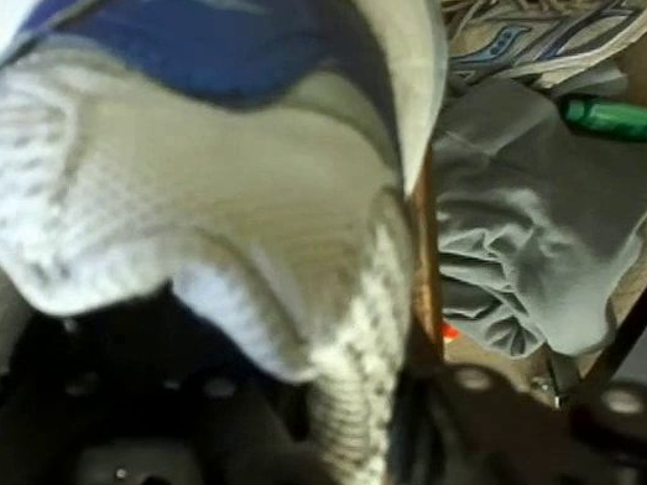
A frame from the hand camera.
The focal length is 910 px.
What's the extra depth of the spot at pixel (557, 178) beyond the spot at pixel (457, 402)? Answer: Approx. 78.5 cm.
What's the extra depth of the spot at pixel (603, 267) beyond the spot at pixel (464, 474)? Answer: Approx. 81.4 cm.
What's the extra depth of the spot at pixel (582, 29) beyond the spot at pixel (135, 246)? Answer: Approx. 76.9 cm.
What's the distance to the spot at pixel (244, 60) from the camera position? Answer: Approx. 11.8 cm.
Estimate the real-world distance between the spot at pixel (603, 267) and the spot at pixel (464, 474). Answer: Approx. 85.1 cm.
